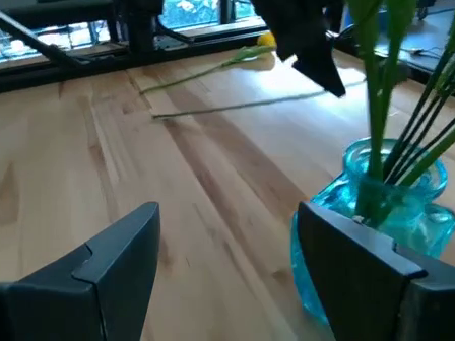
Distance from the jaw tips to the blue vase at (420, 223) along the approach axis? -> 1.6 inches
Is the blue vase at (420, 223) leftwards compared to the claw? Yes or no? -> no
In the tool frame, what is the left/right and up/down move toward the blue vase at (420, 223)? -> right by 3.7 inches / down by 1.1 inches
